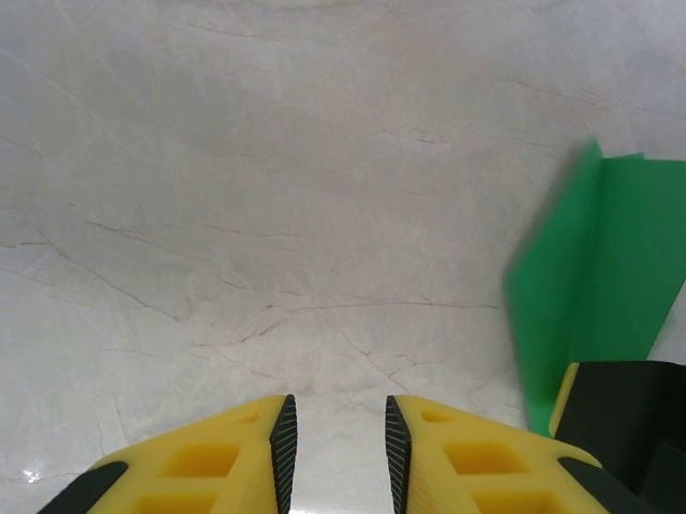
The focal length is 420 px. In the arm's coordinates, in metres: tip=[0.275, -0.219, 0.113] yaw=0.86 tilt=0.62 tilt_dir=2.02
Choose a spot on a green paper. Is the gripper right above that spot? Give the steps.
Green paper: at (594, 286)
Where the gripper would land: (278, 362)
Error right in the picture ≈ 0.164 m
Error up in the picture ≈ 0.033 m
Picture right, in the arm's axes = (cos(yaw), sin(yaw)) = (cos(0.86), sin(0.86)) = (0.652, 0.758)
Picture up, in the arm's axes = (-sin(yaw), cos(yaw)) = (-0.758, 0.652)
Move = error right * picture right + error up * picture up = 0.164 * (0.652, 0.758) + 0.033 * (-0.758, 0.652) = (0.082, 0.146) m
Goal = tip + move = (0.275, -0.219) + (0.082, 0.146) = (0.357, -0.073) m
Length of the move = sqrt(0.082^2 + 0.146^2) = 0.167 m
Lined up (within 0.02 m)? 0.167 >= 0.02, so no
